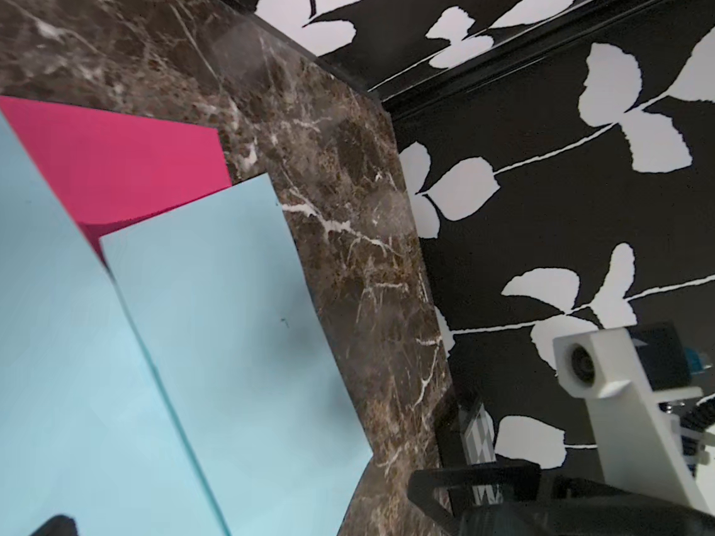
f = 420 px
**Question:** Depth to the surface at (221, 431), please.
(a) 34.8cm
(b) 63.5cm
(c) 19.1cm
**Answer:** (c)

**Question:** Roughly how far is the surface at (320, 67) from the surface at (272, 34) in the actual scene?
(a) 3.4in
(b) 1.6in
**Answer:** (a)

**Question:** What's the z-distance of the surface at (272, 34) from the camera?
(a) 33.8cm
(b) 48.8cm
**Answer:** (a)

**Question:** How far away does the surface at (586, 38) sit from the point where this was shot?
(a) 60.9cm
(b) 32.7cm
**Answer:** (a)

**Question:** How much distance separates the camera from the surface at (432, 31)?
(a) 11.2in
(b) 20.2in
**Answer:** (b)

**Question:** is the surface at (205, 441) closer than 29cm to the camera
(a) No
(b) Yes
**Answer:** (b)

